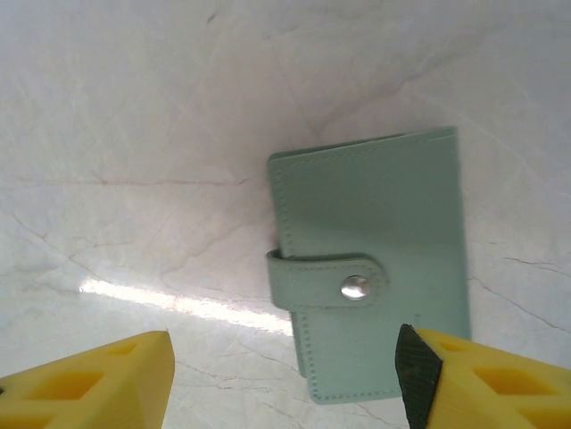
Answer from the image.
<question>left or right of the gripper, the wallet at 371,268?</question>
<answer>right</answer>
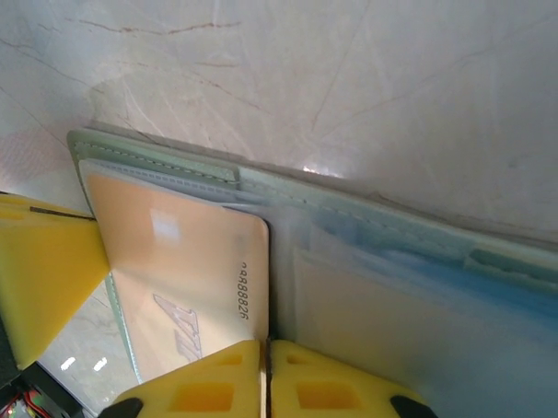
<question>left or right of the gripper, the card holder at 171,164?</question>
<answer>left</answer>
